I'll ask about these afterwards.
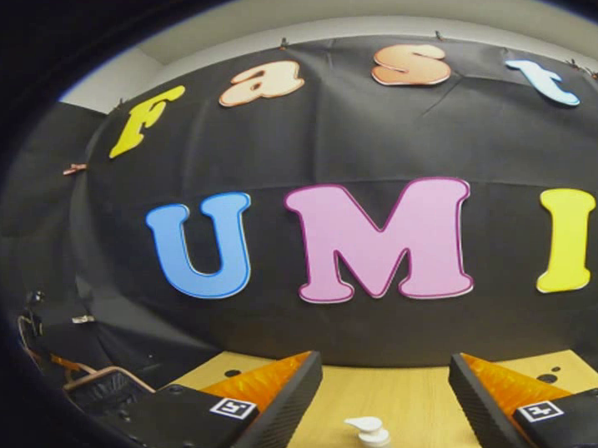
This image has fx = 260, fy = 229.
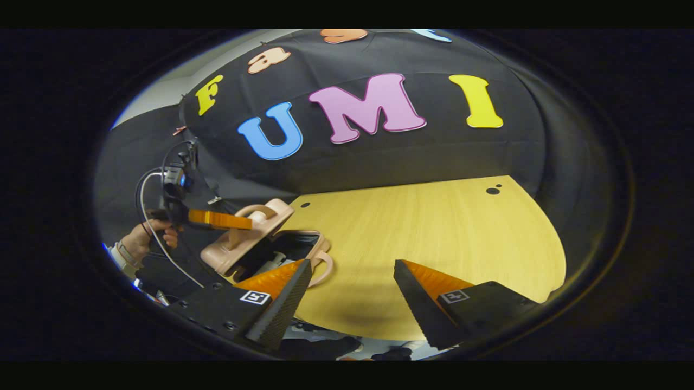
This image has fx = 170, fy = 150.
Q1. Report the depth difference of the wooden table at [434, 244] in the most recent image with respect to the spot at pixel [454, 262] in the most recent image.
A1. It's 3.2 in deeper.

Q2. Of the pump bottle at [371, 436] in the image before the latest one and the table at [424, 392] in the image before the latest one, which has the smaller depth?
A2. The closer one is the pump bottle.

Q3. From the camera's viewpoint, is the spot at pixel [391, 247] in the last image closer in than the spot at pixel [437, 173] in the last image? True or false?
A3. true

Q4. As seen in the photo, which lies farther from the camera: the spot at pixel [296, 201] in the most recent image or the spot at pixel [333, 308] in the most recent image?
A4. the spot at pixel [296, 201] in the most recent image

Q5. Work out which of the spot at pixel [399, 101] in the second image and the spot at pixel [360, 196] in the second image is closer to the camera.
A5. The spot at pixel [399, 101] in the second image is closer.

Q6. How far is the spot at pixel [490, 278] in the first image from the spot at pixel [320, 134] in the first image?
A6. Roughly 20.2 in in a straight line.

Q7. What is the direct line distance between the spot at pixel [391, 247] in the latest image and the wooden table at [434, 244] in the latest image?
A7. It's about 4.9 in.

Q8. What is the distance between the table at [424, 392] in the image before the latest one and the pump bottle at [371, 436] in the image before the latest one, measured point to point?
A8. Approximately 10.8 in.

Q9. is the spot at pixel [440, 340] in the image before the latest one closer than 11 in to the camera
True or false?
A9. false

